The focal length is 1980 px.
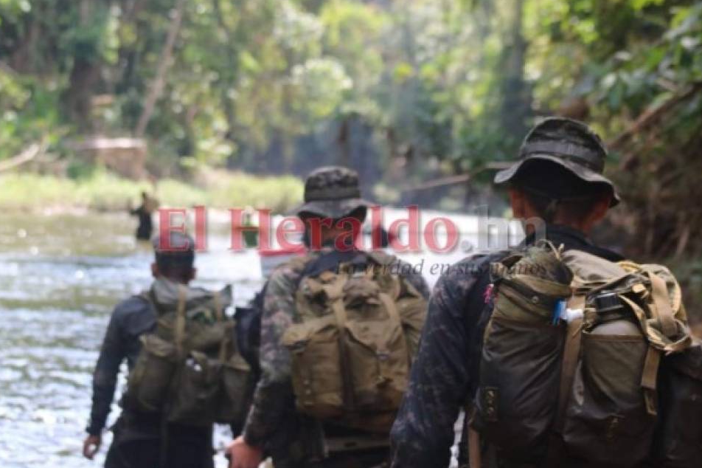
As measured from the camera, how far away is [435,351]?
15.3 ft

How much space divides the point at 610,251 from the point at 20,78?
2754 inches

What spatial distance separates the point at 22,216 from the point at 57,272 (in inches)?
786

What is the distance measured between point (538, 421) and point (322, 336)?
2.80 meters

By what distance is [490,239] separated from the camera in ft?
63.1

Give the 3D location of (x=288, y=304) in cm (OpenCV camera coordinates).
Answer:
(-23, 26, 718)

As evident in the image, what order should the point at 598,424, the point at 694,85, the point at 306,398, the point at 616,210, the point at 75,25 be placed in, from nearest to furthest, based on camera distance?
the point at 598,424 → the point at 306,398 → the point at 694,85 → the point at 616,210 → the point at 75,25

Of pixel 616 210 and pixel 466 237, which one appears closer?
pixel 616 210

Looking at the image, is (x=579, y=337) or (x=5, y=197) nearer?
(x=579, y=337)

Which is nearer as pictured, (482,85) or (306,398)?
(306,398)

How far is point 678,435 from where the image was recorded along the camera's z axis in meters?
4.05

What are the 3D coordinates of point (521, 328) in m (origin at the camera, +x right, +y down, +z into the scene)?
(0.34, 0.19, 3.99)

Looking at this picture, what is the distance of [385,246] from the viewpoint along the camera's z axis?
1034cm

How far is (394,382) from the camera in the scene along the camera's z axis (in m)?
6.81

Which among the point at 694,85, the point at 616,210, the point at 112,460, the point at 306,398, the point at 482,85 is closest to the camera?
the point at 306,398

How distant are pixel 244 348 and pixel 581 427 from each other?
5.11m

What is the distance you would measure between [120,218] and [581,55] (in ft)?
94.5

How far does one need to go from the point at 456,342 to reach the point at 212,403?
4209 mm

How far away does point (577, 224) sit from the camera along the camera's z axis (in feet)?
15.4

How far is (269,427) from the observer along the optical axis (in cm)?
700

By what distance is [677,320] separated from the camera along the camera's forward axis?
414 centimetres

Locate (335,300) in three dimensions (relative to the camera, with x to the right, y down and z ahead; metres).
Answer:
(-0.05, 0.23, 6.91)

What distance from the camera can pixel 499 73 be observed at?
219 ft
